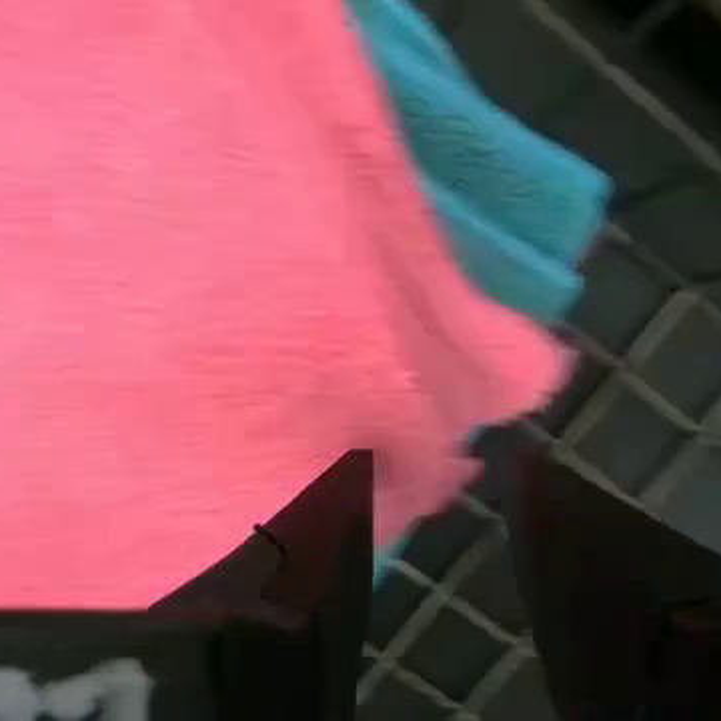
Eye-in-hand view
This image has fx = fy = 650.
Ignoring sideways offset, the pink towel located at (33, 261) is ahead of the fingertips along the approach axis by 1.9 cm.
The left/right displacement of the pink towel located at (33, 261) relative to the tool tip is 7.2 cm left.
